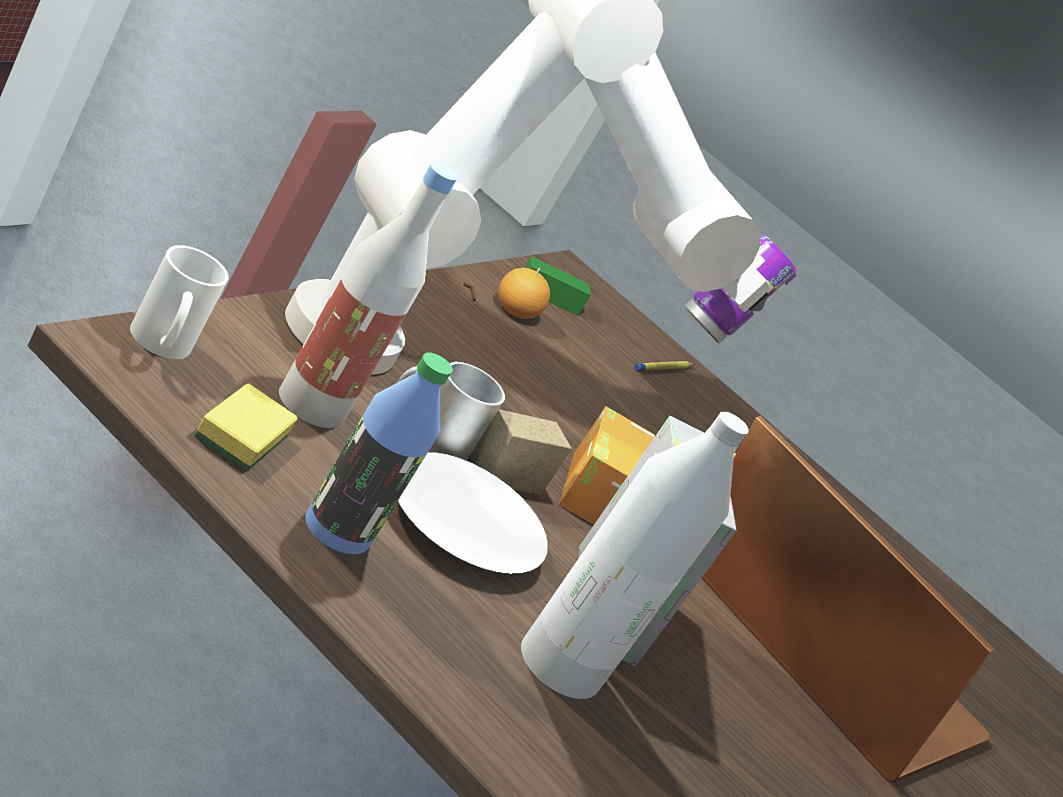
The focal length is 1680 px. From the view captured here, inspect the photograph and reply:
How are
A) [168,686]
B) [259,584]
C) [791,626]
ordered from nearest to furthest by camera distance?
[259,584] → [791,626] → [168,686]

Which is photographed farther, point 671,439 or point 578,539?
point 578,539

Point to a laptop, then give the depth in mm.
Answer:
[846,613], 1747 mm

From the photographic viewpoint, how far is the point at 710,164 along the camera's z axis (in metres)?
6.580

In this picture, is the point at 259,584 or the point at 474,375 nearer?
the point at 259,584

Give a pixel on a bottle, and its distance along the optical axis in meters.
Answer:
(634, 561), 1.514 meters

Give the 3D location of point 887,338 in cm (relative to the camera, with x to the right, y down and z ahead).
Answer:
(126.5, -21.3, 598.5)

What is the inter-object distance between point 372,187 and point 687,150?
343 mm

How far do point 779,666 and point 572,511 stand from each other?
11.07 inches

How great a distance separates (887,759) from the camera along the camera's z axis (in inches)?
68.90

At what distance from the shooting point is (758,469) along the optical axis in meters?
1.796

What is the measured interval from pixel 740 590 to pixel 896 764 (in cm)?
25.2

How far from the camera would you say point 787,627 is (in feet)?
5.956

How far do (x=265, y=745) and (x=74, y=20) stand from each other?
154.0 centimetres

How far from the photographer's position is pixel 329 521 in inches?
62.00

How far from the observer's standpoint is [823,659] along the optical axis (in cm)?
178.7

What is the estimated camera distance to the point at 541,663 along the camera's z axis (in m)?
1.583

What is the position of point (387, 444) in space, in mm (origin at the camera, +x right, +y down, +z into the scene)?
(-131, 42, 1528)

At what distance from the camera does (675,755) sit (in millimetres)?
1601
